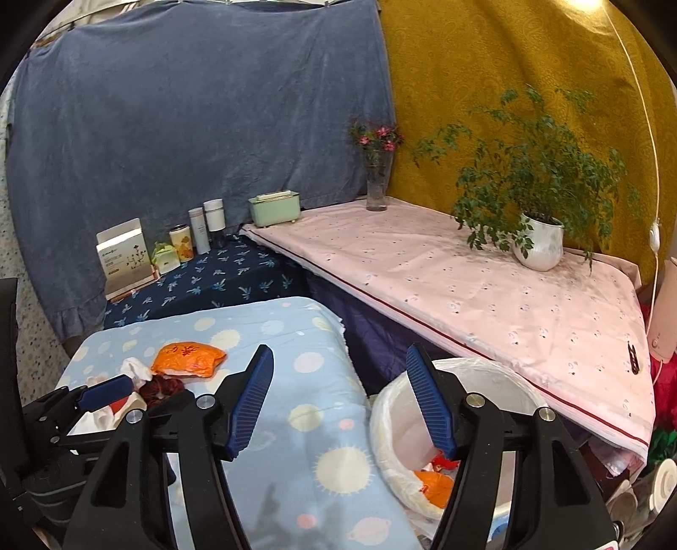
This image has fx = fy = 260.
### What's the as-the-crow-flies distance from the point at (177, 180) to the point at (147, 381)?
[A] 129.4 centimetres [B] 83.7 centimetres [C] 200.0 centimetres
B

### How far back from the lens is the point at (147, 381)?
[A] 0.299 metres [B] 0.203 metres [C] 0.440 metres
A

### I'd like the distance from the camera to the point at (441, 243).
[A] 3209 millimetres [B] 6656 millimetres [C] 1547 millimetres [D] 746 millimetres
D

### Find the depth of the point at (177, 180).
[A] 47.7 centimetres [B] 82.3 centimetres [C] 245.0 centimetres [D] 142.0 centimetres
B

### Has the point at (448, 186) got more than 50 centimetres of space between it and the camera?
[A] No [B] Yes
B

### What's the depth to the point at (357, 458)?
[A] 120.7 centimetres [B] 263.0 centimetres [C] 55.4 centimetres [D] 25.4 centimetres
D

